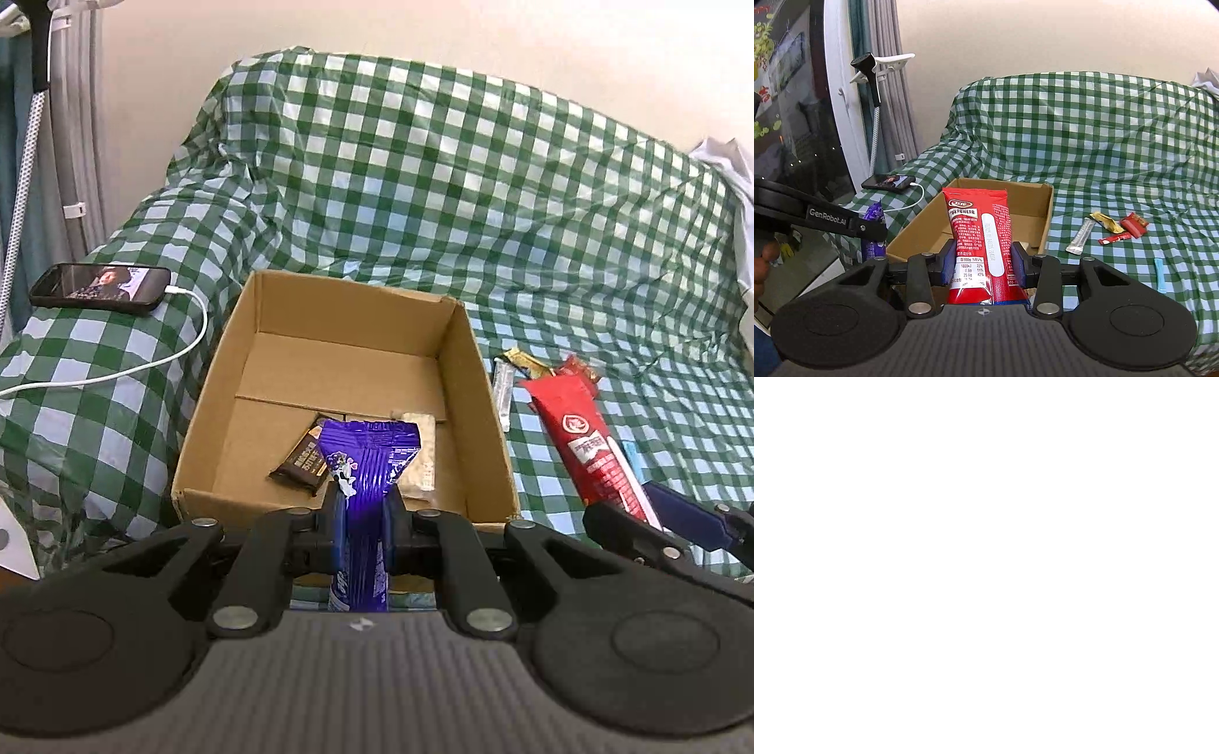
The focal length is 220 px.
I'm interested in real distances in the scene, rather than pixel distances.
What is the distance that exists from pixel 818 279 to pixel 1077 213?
4.107 ft

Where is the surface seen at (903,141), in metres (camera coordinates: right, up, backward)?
(-0.436, 0.285, -1.090)

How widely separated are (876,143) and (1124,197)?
1.000m

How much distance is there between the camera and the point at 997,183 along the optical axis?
1.913 feet

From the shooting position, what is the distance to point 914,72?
40.20 inches

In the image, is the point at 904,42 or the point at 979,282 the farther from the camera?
the point at 904,42

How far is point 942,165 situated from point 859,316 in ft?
2.190

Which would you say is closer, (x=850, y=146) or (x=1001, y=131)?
(x=1001, y=131)

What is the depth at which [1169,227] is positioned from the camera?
46.1cm

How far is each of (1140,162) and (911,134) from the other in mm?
1130

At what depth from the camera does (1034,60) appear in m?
0.791

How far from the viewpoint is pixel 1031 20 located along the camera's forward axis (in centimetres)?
70.5

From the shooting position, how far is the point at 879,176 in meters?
0.578

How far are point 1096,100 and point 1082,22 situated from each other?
0.386m

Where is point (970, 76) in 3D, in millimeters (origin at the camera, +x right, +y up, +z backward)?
(-67, 564, -934)

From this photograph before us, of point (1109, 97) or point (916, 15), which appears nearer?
point (1109, 97)

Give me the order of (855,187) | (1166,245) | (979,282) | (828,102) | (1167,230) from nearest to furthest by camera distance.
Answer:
1. (979,282)
2. (1166,245)
3. (1167,230)
4. (828,102)
5. (855,187)

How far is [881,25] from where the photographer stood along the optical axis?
774 mm

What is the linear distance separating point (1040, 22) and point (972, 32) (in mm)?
321

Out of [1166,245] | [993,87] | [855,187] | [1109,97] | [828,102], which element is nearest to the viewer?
[1166,245]

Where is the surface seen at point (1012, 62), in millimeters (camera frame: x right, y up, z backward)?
(124, 583, -829)

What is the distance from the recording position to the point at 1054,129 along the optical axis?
74.4cm

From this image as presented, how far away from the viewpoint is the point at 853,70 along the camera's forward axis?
880mm
